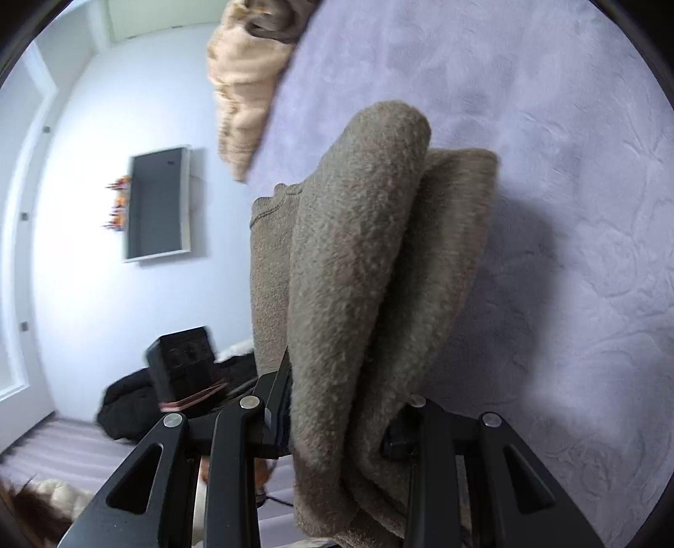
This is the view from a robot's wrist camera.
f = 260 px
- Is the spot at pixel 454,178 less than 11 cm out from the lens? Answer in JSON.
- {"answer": true}
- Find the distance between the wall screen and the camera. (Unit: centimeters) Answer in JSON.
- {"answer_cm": 123.8}
